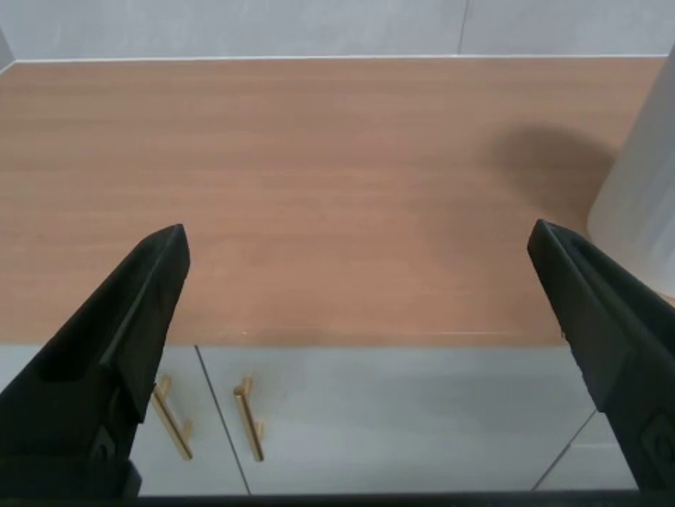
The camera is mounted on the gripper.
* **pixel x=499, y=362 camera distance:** 15.9 inches.
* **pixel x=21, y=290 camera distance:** 15.9 inches.
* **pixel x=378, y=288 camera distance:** 16.0 inches.
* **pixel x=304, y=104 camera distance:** 26.5 inches.
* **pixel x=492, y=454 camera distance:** 22.9 inches.
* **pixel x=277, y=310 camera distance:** 15.2 inches.
